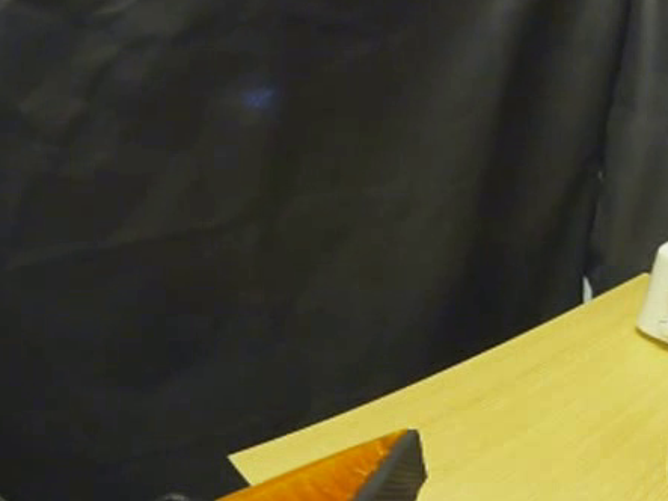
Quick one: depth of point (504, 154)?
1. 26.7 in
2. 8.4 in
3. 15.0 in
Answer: 1
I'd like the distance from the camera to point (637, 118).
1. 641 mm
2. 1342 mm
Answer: 1
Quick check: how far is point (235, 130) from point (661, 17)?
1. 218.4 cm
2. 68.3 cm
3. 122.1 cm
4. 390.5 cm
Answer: 2
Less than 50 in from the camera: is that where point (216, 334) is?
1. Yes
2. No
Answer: 1
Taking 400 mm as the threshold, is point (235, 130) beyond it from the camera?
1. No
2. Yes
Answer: 2
